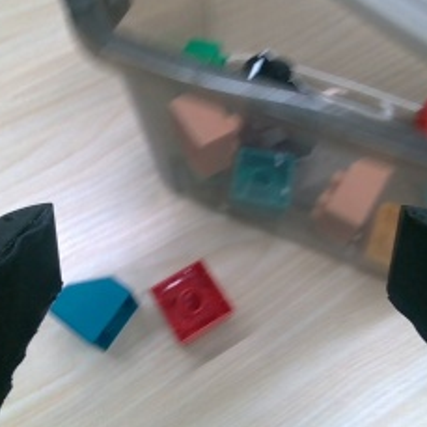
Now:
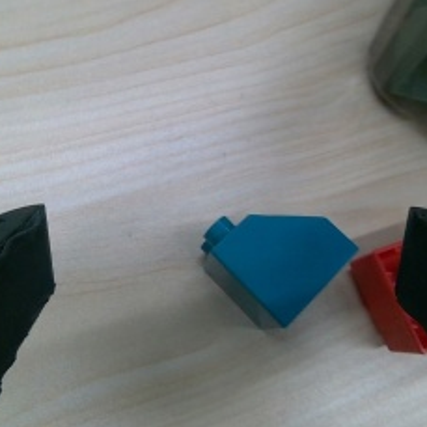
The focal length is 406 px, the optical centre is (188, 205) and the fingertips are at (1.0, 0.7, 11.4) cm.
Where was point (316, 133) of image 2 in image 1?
[131, 218]
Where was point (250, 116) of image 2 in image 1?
[88, 216]
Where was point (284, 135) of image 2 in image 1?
[111, 223]
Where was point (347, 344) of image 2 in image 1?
[159, 350]
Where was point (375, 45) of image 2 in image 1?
[157, 154]
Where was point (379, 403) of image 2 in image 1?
[179, 386]
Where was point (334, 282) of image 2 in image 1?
[148, 312]
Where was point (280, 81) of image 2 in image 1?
[106, 188]
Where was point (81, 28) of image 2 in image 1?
out of view
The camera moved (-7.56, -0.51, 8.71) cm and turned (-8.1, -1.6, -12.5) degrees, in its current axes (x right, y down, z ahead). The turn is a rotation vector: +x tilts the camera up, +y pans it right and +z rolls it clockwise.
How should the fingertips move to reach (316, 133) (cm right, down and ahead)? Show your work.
In image 1: (131, 218)
Lens distortion: small
Without the rotation = (131, 218) rotated by (8.1, 1.6, 12.5) degrees = (147, 149)
Shift in x = 147 - 316 = -169 px
Pixels from centre = 147 - 188 = -41 px
Depth = (focal length * move right - pixels from centre * move ahead) / shift = (406 * (-7.56) - (-41) * 8.71) / (-169) = (-3069.36 - (-357.11)) / (-169) = -2712.25 / (-169) = 16.0 cm
Right of the camera = (x - centre x) * depth / focal length = (316 - 188) * 16.0 / 406 = 5.0 cm
Down from the camera = (y - centre y) * depth / focal length = (133 - 205) * 16.0 / 406 = -2.8 cm
Offset = (right, down, depth) - fingertips = (5.0, -2.8, 16.0) - (1.0, 0.7, 11.4) = (4.0, -3.5, 4.6) cm
Between the fingers? no
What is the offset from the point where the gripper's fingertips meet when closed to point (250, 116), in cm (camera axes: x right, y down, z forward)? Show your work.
In image 1: (88, 216)
Lens distortion: small
Without the rotation = (88, 216) rotated by (8.1, 1.6, 12.5) degrees = (105, 138)
Shift in x = 105 - 250 = -145 px
Pixels from centre = 105 - 188 = -83 px
Depth = (focal length * move right - pixels from centre * move ahead) / shift = (406 * (-7.56) - (-83) * 8.71) / (-145) = (-3069.36 - (-722.93)) / (-145) = -2346.43 / (-145) = 16.2 cm
Right of the camera = (x - centre x) * depth / focal length = (250 - 188) * 16.2 / 406 = 2.5 cm
Down from the camera = (y - centre y) * depth / focal length = (116 - 205) * 16.2 / 406 = -3.6 cm
Offset = (right, down, depth) - fingertips = (2.5, -3.6, 16.2) - (1.0, 0.7, 11.4) = (1.5, -4.3, 4.8) cm
Between the fingers? no
